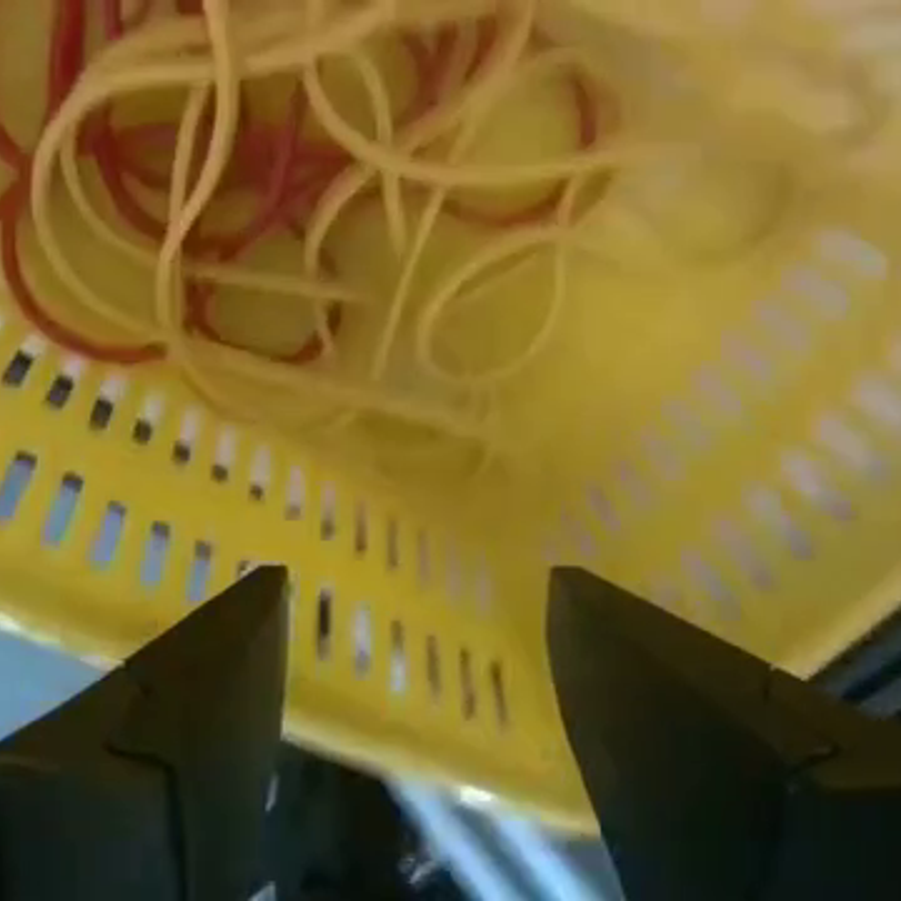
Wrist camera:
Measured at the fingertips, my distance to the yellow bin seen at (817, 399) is 0.069 metres.
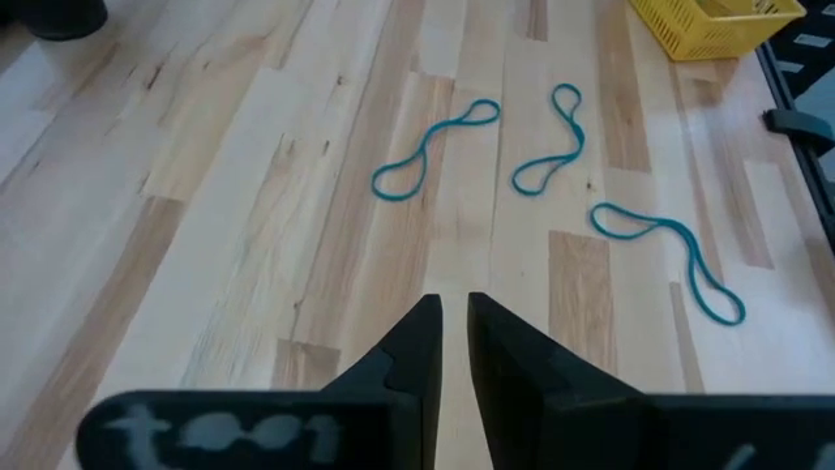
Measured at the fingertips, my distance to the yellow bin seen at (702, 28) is 0.439 metres.
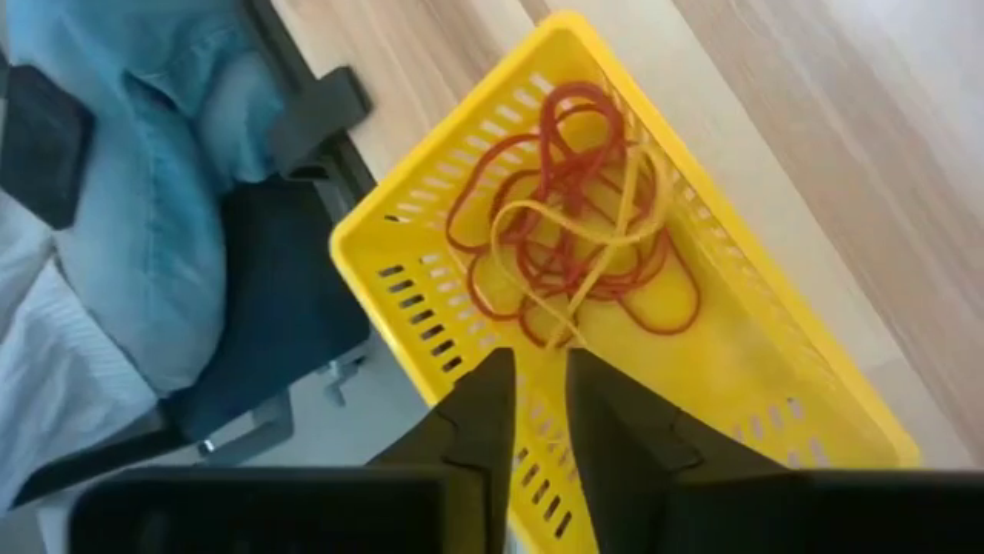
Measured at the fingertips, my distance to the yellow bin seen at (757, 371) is 0.114 metres.
